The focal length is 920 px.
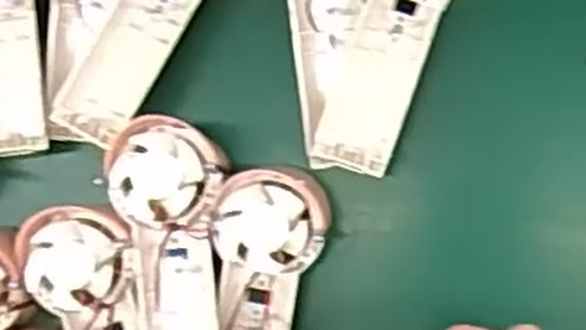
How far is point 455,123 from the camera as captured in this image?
1.859ft

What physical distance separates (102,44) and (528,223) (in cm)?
28.0

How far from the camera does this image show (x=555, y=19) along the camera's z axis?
0.538 metres

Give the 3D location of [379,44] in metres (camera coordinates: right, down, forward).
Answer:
(0.049, -0.069, 0.517)

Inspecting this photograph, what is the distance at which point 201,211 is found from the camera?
0.528 m

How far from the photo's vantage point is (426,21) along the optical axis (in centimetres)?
51.1

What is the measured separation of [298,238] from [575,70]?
7.82 inches

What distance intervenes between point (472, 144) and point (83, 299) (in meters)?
0.247

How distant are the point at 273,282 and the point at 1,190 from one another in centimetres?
18.8

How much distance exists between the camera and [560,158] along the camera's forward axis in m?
0.554

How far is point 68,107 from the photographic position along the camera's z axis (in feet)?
1.799

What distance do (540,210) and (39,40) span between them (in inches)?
12.61

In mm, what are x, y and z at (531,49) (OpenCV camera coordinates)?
(146, -71, 546)

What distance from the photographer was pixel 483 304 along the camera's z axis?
0.573 metres

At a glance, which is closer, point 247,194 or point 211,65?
point 247,194

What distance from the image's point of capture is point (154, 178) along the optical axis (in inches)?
20.65

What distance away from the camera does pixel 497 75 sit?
555mm

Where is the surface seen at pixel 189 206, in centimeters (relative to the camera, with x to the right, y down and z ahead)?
(-5.7, 2.3, 52.6)

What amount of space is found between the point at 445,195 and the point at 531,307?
0.291 ft

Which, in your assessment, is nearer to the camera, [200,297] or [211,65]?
[200,297]
